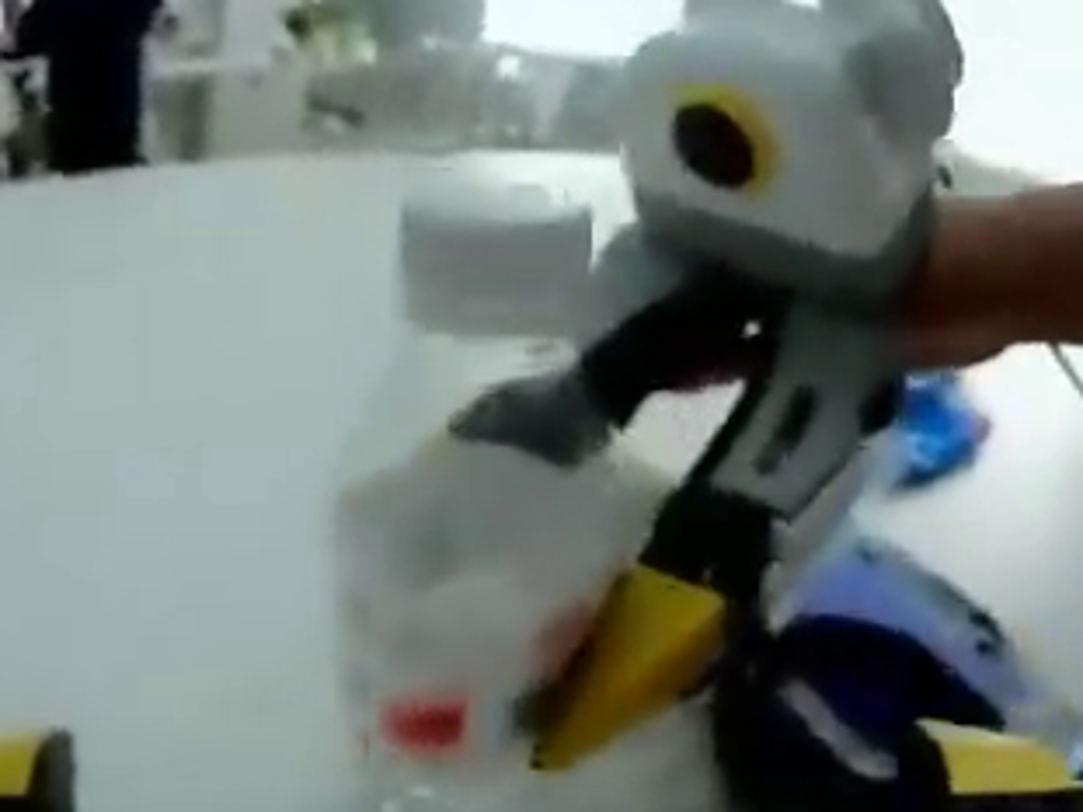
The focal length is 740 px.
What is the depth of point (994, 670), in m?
0.251
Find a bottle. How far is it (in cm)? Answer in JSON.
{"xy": [471, 541], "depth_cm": 12.5}
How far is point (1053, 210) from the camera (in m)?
0.184
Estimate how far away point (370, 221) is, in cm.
74.2
